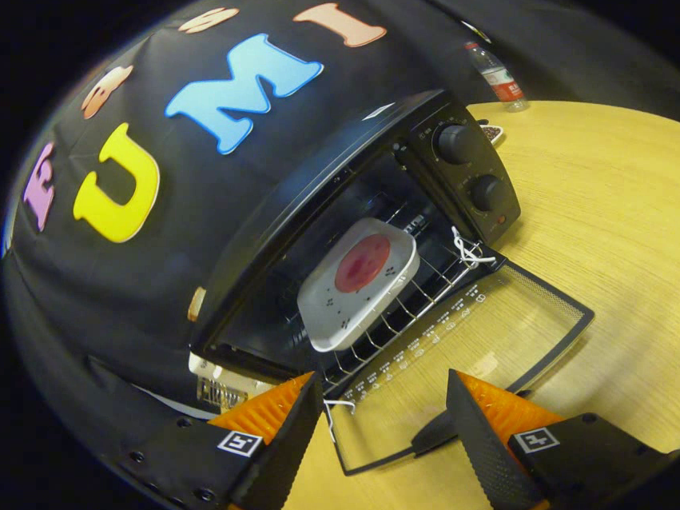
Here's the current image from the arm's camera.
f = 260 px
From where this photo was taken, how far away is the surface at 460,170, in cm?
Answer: Looks like 18.9 centimeters.
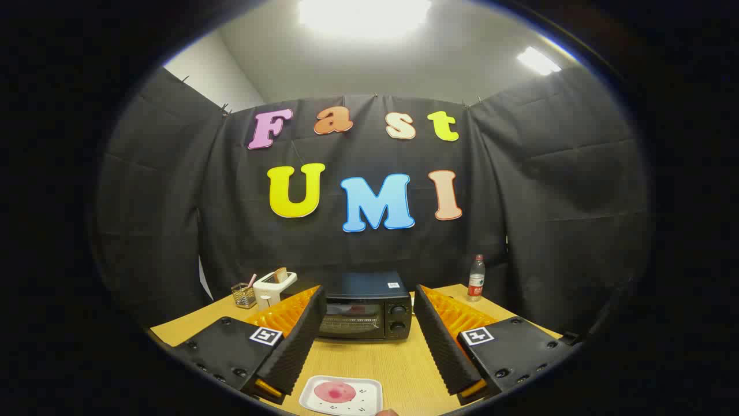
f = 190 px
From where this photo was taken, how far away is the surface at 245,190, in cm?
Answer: Looks like 82.0 centimeters.
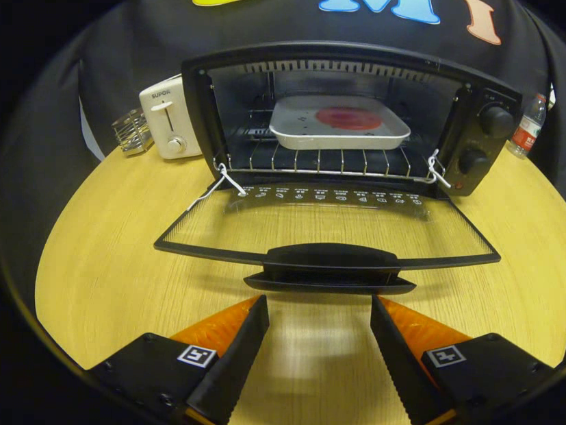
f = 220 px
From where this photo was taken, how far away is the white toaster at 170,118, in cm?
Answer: Looks like 27.4 centimeters.
